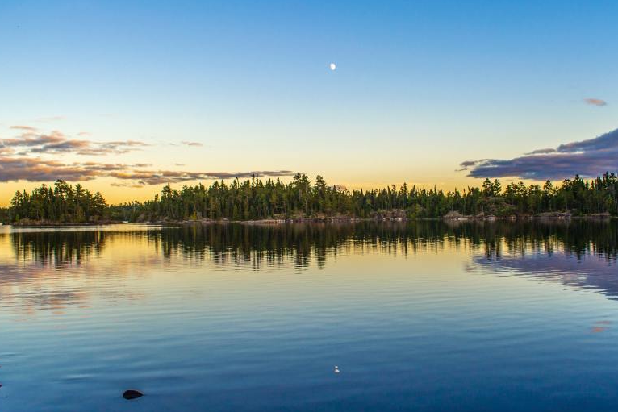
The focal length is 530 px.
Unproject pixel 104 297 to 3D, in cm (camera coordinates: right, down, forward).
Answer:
(-1531, 689, 4084)

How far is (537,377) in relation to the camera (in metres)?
19.6

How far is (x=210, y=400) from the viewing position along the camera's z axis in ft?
60.1

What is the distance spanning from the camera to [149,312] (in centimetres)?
3467

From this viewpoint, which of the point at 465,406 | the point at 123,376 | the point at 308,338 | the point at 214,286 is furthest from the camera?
the point at 214,286

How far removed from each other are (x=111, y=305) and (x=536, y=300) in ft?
93.9

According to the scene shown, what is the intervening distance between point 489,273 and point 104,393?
1514 inches

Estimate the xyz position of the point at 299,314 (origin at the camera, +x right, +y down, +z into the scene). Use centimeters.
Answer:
(-54, 652, 3230)

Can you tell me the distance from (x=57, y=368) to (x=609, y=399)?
20840 millimetres

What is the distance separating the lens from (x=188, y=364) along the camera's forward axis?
2245 cm

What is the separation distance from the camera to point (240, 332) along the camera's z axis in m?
28.1

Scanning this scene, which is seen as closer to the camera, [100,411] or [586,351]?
[100,411]

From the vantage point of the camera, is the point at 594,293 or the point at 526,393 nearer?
the point at 526,393

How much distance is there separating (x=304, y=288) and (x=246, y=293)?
16.0 feet

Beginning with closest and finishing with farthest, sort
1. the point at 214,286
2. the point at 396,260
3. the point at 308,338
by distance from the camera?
the point at 308,338 < the point at 214,286 < the point at 396,260

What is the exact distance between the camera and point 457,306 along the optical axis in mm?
33800

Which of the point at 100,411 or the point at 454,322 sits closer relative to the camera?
the point at 100,411

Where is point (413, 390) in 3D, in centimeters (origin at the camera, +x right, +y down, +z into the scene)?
(362, 638, 1861)

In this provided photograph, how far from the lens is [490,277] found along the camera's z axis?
46.5 m

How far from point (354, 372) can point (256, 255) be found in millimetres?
56672

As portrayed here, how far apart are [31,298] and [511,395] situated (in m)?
35.9

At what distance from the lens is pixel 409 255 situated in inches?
2893

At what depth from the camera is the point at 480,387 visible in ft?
61.5
